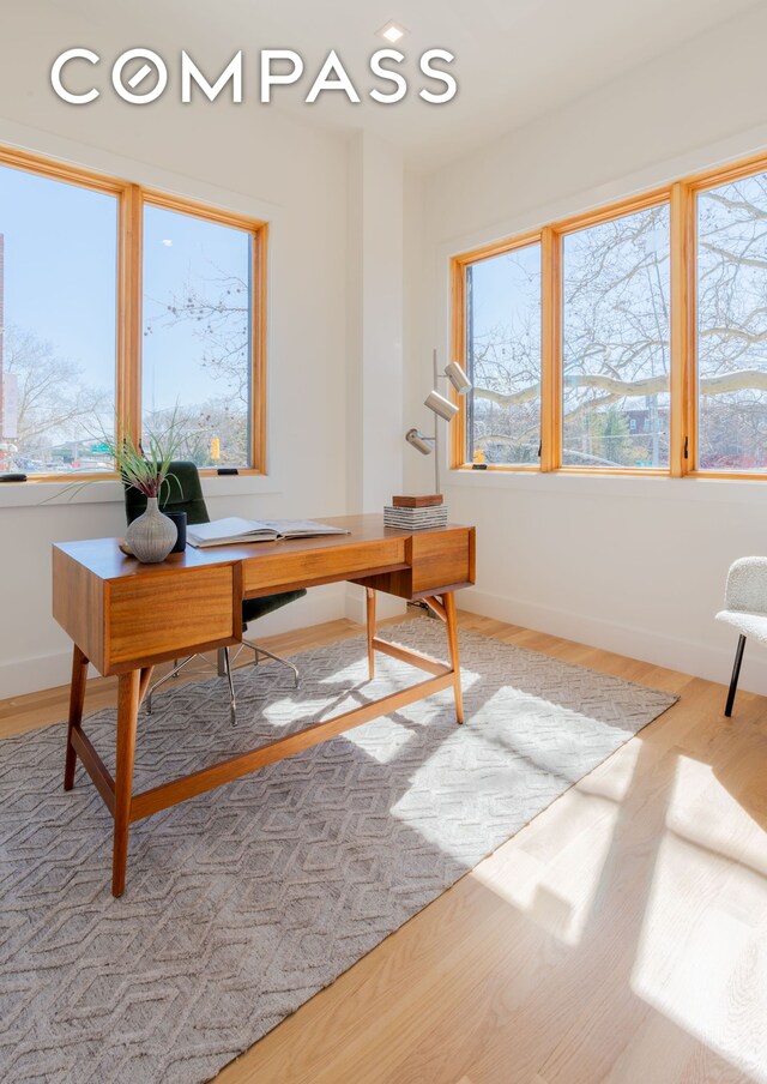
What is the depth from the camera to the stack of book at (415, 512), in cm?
211.9
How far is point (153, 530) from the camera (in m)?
1.498
